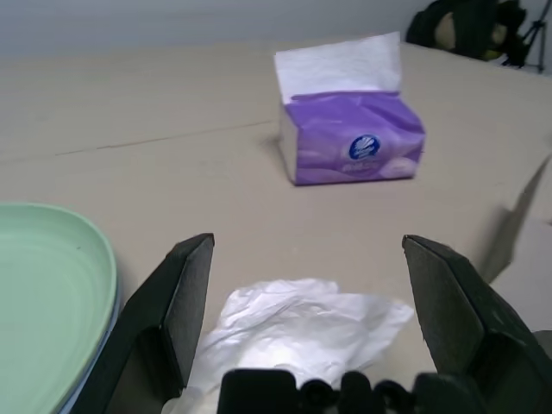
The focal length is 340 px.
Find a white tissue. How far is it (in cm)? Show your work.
Pixel: (366, 64)
Opposite edges: (279, 81), (399, 61)
Apparent size = sqrt((399 - 279)^2 + (81 - 61)^2) = 122 px
Real size ≈ 11.5 cm
Depth = focal length * real size / apparent size = 340 * 11.5 / 122 = 32.0 cm
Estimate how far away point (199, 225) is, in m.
0.257
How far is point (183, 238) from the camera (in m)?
0.245
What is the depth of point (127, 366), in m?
0.067
